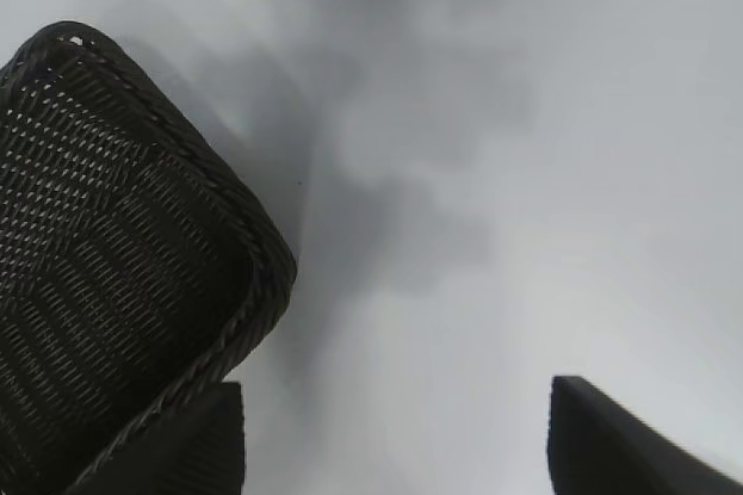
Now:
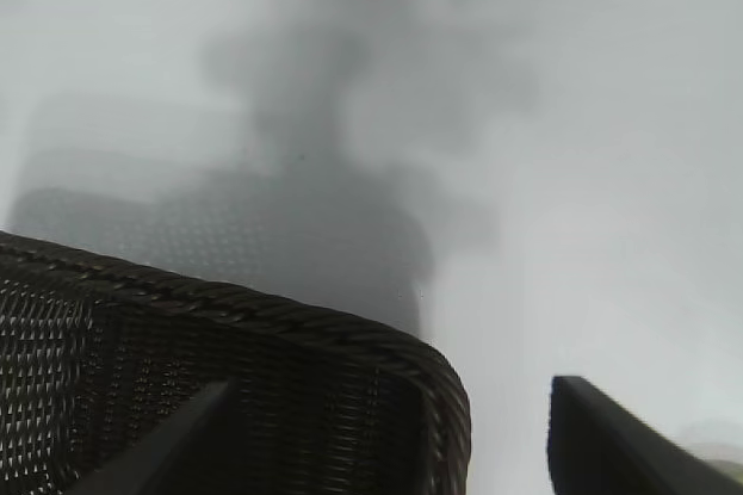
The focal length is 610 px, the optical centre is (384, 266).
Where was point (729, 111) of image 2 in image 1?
[714, 151]
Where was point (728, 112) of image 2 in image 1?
[713, 152]
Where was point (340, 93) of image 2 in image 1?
[336, 123]
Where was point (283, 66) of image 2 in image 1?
[280, 95]
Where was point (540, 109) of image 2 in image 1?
[531, 144]
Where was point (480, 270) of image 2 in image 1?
[469, 300]
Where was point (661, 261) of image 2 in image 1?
[647, 296]
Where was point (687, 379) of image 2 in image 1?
[672, 414]
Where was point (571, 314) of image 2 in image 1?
[559, 346]
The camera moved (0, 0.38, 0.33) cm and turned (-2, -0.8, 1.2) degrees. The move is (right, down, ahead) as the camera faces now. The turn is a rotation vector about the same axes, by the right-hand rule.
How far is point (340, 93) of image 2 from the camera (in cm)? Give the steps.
Match in image 1: (336, 123)
Lens distortion: small
With the camera's turn undone = (336, 123) rotated by (2, 0.8, -1.2) degrees = (341, 101)
Disparity in y = 101 - 93 = 8 px, too small to triangulate
Estimated depth ≈ 35.1 cm
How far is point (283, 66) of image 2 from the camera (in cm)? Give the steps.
Match in image 1: (280, 95)
Lens distortion: small
With the camera's turn undone = (280, 95) rotated by (2, 0.8, -1.2) degrees = (284, 74)
Disparity in y = 74 - 66 = 8 px, too small to triangulate
Estimated depth ≈ 36.2 cm
